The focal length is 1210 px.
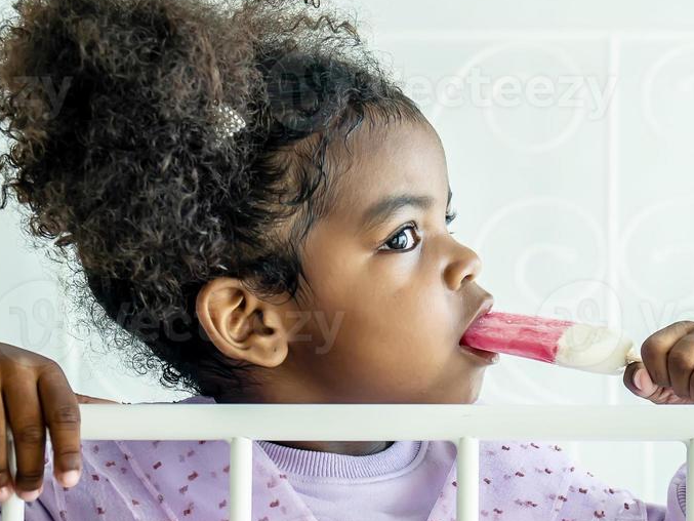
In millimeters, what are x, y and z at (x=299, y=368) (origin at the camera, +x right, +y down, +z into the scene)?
(-31, 72, 807)

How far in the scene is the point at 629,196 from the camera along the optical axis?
189 cm

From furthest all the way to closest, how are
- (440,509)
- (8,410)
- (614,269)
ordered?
(614,269) → (440,509) → (8,410)

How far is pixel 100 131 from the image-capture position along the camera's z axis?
740 millimetres

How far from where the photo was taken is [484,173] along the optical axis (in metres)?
1.90

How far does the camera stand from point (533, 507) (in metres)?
0.74

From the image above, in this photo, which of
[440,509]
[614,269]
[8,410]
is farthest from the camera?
[614,269]

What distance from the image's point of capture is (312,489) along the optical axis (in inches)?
30.3

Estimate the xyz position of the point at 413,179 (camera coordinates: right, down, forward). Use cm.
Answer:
(4, -5, 80)

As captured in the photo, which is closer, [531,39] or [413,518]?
[413,518]

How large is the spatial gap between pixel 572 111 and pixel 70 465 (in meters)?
1.45

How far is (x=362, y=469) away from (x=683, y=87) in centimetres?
130

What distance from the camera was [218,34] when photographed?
78 cm

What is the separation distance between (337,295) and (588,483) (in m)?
0.20

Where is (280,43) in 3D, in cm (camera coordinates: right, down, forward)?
(-4, -15, 84)

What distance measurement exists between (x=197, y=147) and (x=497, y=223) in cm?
118

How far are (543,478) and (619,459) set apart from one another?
122 cm

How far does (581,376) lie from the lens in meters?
1.94

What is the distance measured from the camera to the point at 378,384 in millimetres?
772

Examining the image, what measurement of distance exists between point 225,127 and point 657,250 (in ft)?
4.09

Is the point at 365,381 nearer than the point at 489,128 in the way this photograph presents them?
Yes

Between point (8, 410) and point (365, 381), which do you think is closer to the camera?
point (8, 410)

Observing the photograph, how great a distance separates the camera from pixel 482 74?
1.90 m
